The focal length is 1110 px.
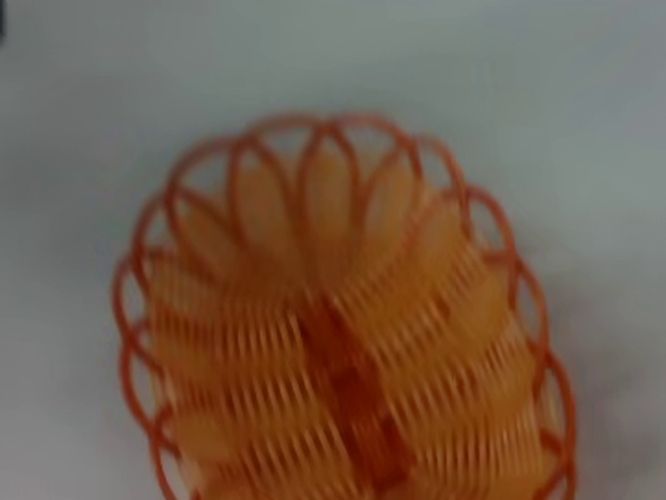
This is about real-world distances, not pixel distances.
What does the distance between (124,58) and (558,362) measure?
0.23 meters

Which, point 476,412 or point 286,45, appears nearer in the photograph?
point 476,412

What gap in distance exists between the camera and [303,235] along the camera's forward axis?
38.2 centimetres

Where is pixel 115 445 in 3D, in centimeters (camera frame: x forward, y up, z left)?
(36.3, -6.3, 7.0)

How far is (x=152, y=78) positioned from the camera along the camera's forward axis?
46.2 centimetres

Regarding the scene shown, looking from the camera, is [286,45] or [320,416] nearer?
[320,416]

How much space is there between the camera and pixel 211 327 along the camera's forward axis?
368 millimetres

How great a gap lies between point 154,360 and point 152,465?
0.109 feet

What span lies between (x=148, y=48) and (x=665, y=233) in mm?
228

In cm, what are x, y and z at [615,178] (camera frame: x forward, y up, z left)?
(39.0, 2.5, -9.9)

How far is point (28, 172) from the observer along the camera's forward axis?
44.3 centimetres

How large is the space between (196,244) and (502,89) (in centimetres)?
13.3

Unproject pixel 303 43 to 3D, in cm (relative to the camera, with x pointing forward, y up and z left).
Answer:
(45.8, 8.5, 1.2)

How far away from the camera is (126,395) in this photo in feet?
1.21

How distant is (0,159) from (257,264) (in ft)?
0.44

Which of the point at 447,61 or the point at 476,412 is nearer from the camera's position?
the point at 476,412

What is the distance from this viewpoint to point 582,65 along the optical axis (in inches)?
16.69

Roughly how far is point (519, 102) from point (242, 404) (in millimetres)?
158

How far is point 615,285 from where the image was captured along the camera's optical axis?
14.38 inches

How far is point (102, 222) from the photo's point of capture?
1.379 feet

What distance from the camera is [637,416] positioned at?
337mm
